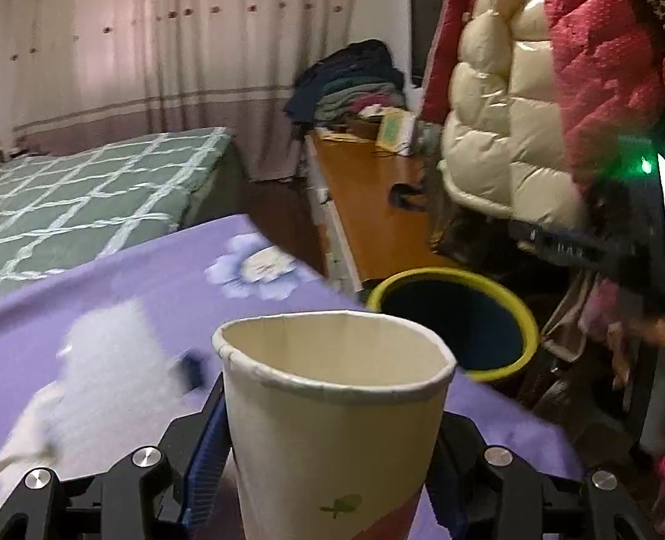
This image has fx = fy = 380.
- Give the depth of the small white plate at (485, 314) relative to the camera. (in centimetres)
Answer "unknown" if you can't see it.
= unknown
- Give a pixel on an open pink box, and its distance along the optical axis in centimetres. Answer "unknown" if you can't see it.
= unknown
- What's the 3D distance the purple flowered tablecloth at (121, 279) to the surface at (375, 107)? (in centimetres)
Answer "unknown" if you can't see it.
= 181.6
- I'd like to know which is nearer the camera: the surface at (351, 81) or the hanging coats at (562, 68). Answer "unknown" if you can't see it.
= hanging coats at (562, 68)
